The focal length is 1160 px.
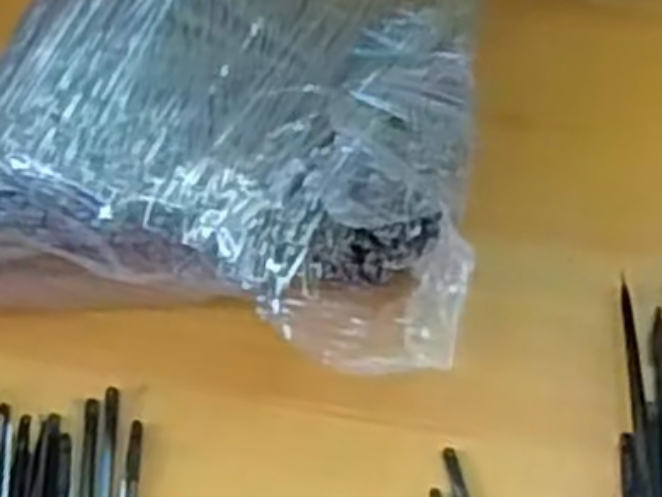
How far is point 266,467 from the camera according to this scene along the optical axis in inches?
15.60

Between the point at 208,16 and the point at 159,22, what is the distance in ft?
0.065

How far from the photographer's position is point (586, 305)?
434mm

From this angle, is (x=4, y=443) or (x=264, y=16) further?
(x=264, y=16)

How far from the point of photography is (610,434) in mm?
403

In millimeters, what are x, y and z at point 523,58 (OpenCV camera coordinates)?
(86, -85, 527)

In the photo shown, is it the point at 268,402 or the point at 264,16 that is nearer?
the point at 268,402

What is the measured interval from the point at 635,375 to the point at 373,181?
11.4 centimetres

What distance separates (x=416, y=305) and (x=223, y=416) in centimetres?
7.9

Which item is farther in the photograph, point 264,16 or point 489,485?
point 264,16

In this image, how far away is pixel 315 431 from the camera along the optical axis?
1.329 ft

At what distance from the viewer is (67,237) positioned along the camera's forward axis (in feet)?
1.311

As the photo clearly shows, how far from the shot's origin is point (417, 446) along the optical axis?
0.399m

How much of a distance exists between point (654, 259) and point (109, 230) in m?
0.207

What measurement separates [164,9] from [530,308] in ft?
0.596

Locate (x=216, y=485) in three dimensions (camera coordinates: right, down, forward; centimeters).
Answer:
(-3.8, 8.0, 39.0)

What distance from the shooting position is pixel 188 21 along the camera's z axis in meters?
0.450

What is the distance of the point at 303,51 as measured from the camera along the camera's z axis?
0.446 metres

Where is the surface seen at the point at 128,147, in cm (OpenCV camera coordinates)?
(-7.3, -3.6, 41.1)

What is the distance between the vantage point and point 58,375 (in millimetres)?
414

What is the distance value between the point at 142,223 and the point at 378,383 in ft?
0.330
